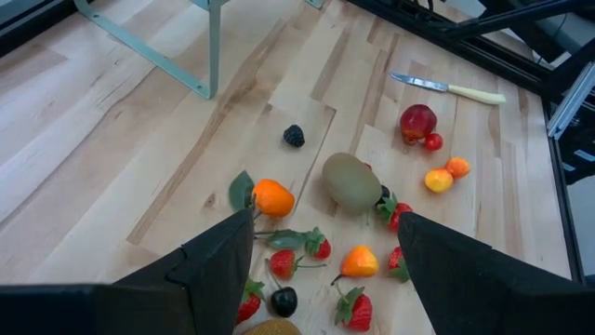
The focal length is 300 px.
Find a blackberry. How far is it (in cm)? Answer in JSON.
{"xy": [292, 134], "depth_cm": 35.7}
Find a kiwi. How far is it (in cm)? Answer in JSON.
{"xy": [351, 182], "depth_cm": 31.8}
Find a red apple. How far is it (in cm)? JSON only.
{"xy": [418, 117], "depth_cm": 40.2}
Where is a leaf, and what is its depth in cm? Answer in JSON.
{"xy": [243, 184], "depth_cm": 32.1}
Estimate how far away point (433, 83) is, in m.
0.50
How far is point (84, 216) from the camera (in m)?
0.27
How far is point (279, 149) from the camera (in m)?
0.36
